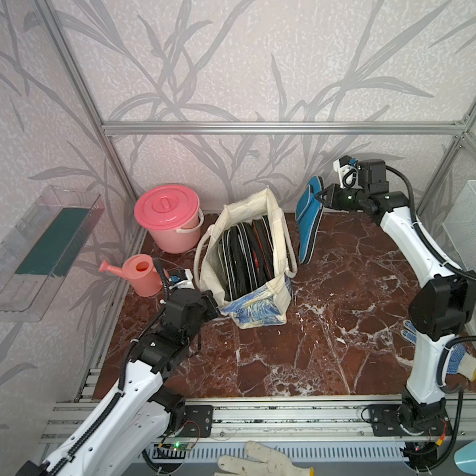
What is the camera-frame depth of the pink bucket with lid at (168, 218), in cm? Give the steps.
Actual span ≈ 24.6 cm
Opposite edges: (168, 185), (168, 252)
Span in pixels = 252 − 185 = 67 px
Focal length ≈ 290 px
Depth = focal length × actual span / span in pixels = 290 × 24.6 / 67 = 106.5 cm
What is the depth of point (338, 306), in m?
0.96
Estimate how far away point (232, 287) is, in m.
0.83
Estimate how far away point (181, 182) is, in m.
1.16
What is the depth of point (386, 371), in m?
0.84
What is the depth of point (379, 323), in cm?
92.8
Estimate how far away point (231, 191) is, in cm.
119.6
